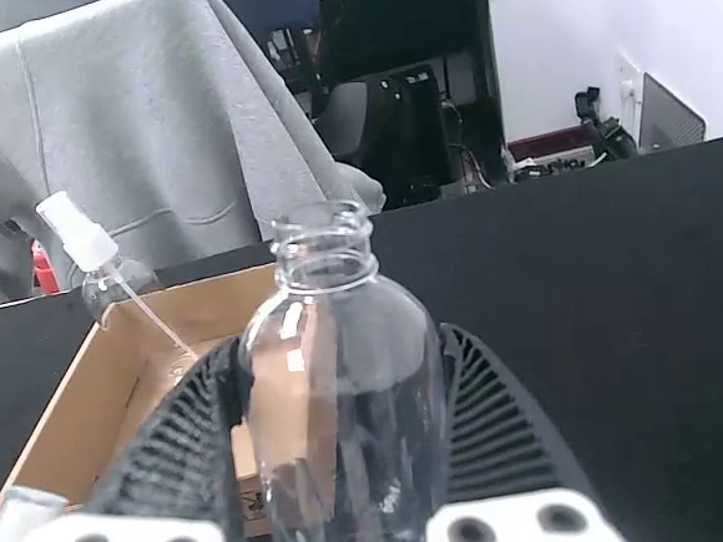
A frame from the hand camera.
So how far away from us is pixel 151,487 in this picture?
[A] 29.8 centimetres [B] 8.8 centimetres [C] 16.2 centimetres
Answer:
[B]
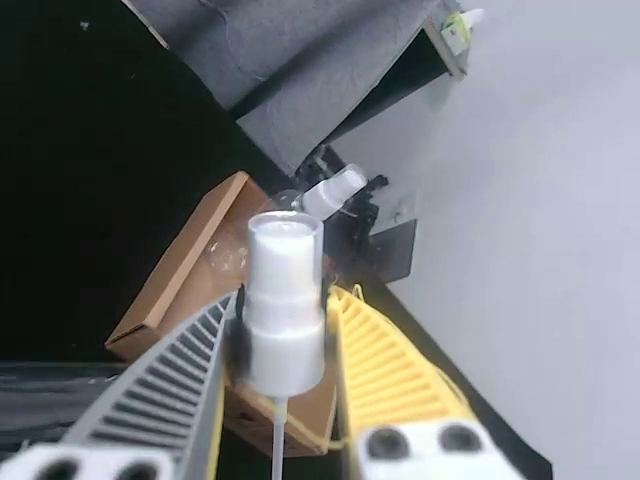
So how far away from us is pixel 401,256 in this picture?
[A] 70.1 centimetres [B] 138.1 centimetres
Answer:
[B]
